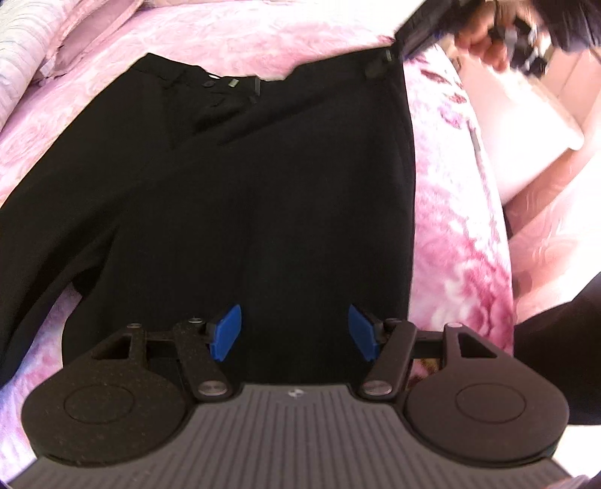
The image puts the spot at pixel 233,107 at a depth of 265 millimetres.
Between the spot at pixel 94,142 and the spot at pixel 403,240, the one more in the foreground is the spot at pixel 403,240.
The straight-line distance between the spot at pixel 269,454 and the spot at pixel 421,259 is 202 millimetres.
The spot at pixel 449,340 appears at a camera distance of 80 millimetres.
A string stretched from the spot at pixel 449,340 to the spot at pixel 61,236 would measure 291 millimetres.
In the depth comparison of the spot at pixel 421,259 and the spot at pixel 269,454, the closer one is the spot at pixel 269,454.
